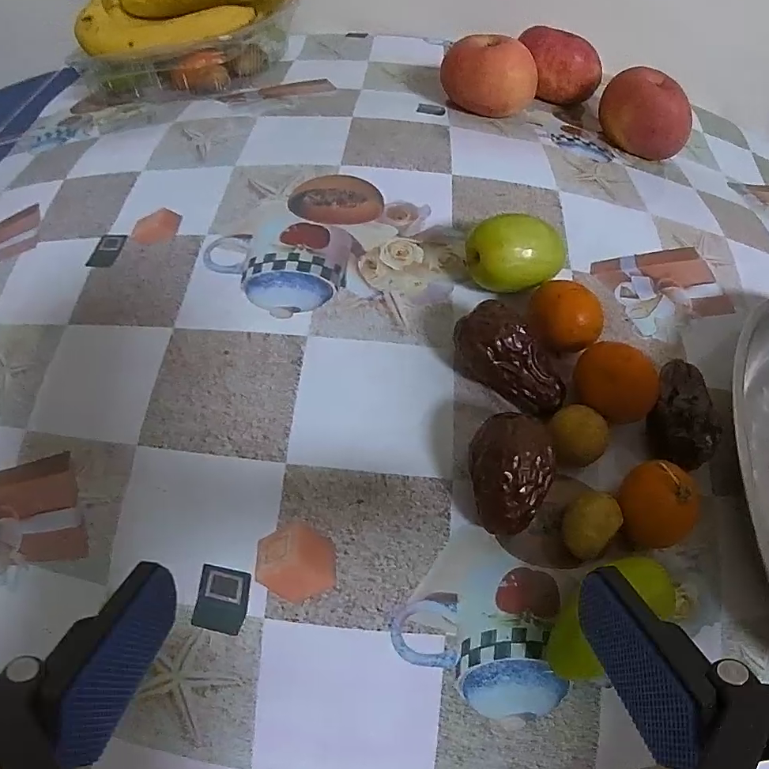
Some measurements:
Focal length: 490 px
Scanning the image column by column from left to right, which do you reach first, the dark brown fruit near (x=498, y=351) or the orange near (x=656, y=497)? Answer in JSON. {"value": "the dark brown fruit"}
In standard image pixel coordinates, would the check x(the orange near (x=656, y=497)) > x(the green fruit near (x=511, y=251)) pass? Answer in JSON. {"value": "yes"}
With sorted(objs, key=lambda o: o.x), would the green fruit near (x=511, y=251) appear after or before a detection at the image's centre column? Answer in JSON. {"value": "after"}
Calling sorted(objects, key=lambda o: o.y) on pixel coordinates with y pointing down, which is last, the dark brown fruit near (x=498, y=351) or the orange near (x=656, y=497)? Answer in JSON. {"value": "the orange"}
